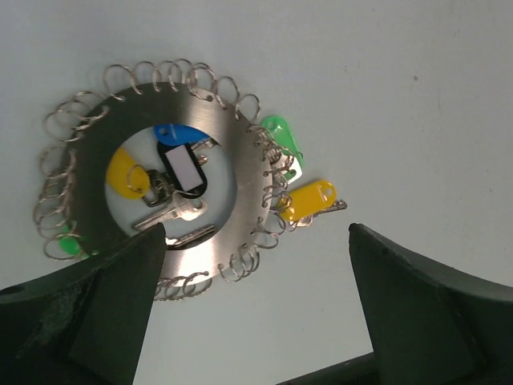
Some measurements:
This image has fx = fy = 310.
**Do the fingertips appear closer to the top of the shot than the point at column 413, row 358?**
Yes.

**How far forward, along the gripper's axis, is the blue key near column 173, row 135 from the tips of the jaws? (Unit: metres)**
0.085

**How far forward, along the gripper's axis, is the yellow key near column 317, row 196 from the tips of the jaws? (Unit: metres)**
0.076

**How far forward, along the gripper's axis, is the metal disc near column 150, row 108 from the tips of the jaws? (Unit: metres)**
0.093

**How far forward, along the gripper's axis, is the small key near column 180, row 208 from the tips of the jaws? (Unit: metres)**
0.053

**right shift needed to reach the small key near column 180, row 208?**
No.

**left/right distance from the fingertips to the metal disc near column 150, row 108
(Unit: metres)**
left by 0.069

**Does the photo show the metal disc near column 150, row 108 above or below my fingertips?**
Above.

